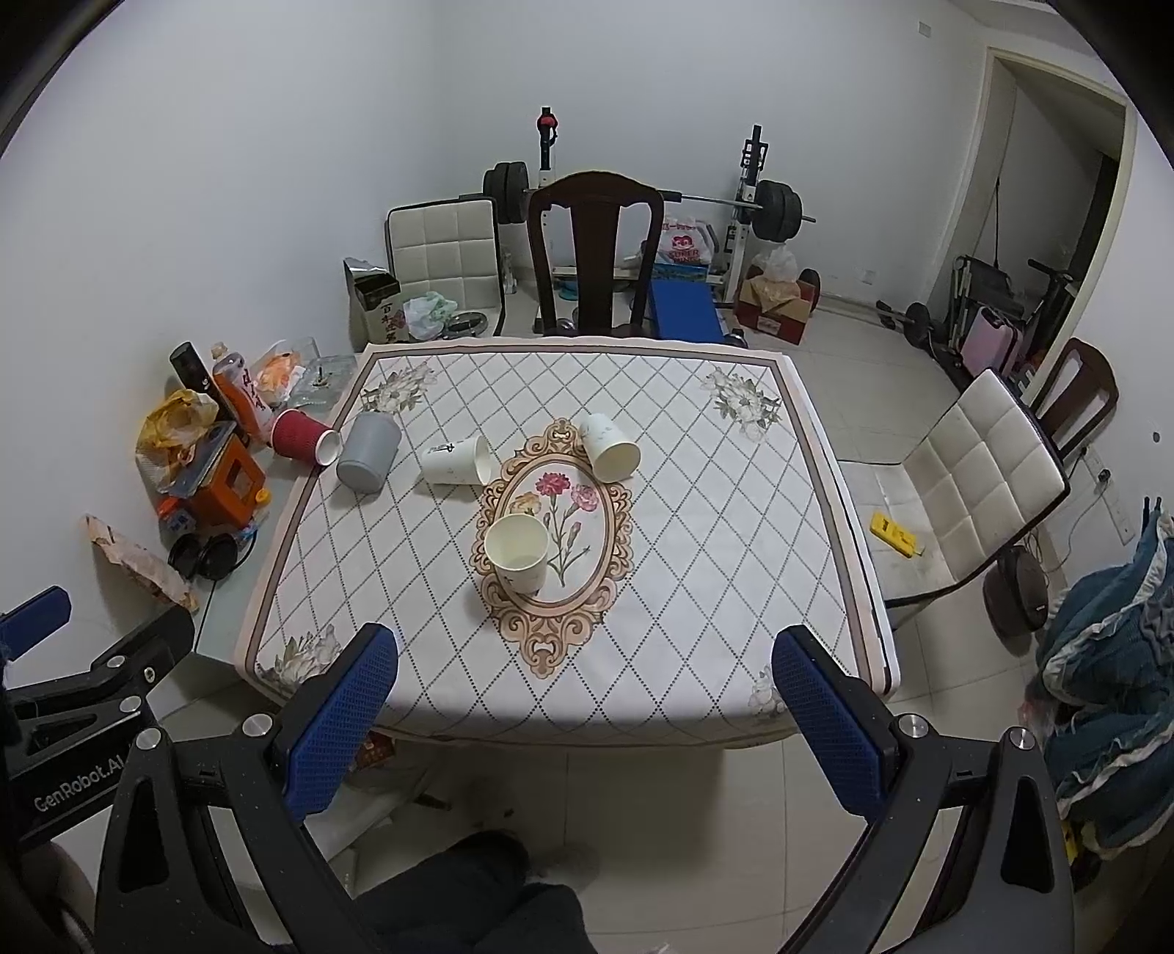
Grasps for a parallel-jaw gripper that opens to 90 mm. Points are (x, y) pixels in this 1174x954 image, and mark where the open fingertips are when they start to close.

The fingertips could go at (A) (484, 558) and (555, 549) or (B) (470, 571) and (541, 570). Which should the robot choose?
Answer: A

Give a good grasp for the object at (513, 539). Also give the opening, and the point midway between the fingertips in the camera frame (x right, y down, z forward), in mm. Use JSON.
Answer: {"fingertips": [[483, 564], [556, 546]], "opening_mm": 90, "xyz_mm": [-74, 67, 527]}

